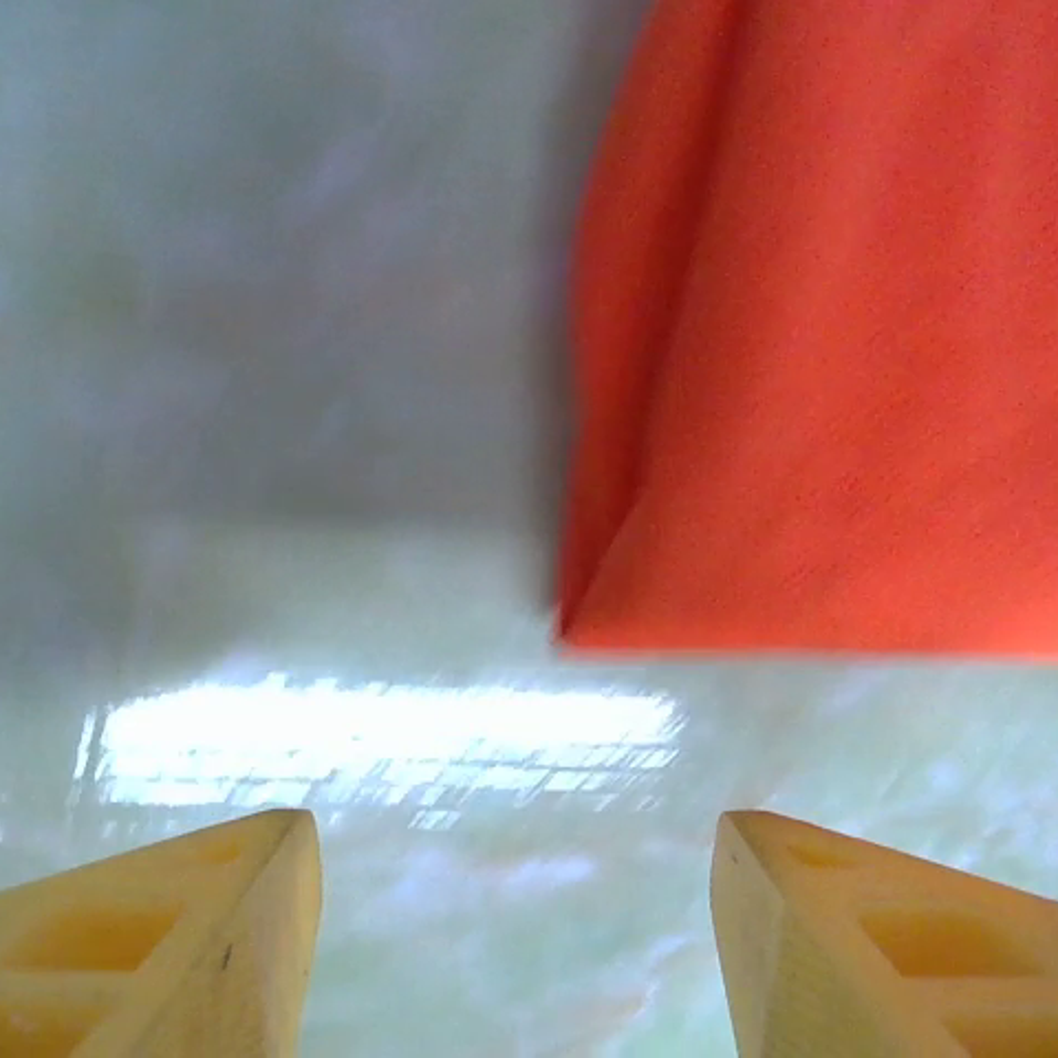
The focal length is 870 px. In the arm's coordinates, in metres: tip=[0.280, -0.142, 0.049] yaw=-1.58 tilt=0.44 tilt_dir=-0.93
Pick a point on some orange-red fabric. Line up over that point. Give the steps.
Orange-red fabric: at (893, 276)
Going straight down, the gripper lands at: (433, 675)
Error right in the image ≈ 0.060 m
Error up in the image ≈ 0.057 m
Image right, in the arm's axes = (cos(yaw), sin(yaw)) = (cos(-1.58), sin(-1.58)) = (-0.009, -1.000)
Image up, in the arm's axes = (-sin(yaw), cos(yaw)) = (1.000, -0.009)
Move = error right × image right + error up × image up = 0.060 × (-0.009, -1.000) + 0.057 × (1.000, -0.009) = (0.056, -0.061) m
Target = tip + move = (0.280, -0.142) + (0.056, -0.061) = (0.336, -0.203) m
Length of the move = √(0.056² + (-0.061)²) = 0.083 m
Lined up to begin with (within 0.02 m)? 0.083 ≥ 0.02, so no
